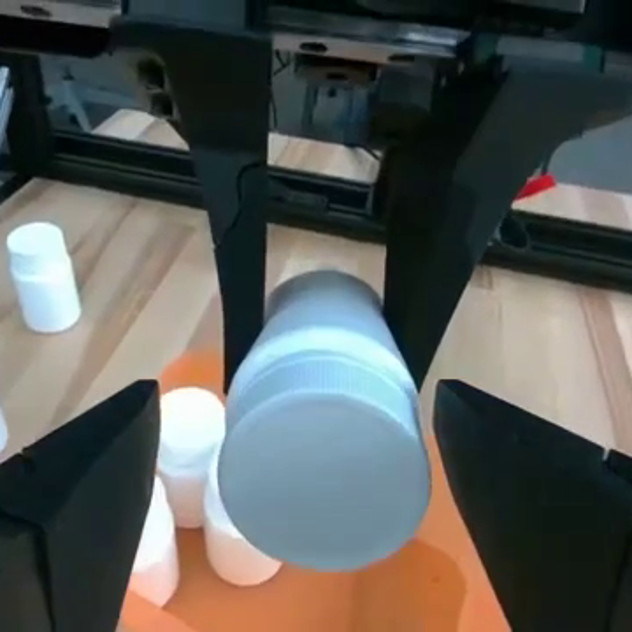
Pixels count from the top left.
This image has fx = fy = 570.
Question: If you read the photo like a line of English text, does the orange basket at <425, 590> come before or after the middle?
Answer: After

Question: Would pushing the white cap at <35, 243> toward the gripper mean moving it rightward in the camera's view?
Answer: Yes

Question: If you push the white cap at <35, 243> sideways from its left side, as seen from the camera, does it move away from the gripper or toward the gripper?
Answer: Toward the gripper

